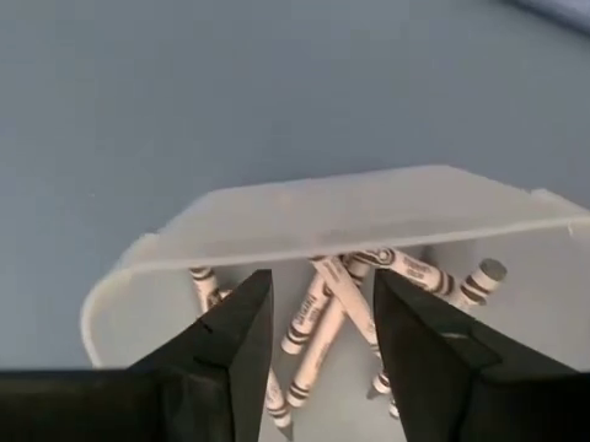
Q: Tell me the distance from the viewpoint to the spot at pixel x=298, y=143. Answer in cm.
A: 14 cm, roughly.
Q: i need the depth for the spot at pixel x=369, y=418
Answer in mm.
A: That's 204 mm.
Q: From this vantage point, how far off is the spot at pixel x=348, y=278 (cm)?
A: Somewhere near 15 cm.
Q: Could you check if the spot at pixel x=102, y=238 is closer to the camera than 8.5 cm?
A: No
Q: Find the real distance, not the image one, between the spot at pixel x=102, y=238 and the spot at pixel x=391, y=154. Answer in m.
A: It comes to 0.12 m.
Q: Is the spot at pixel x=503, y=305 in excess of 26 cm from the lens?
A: No
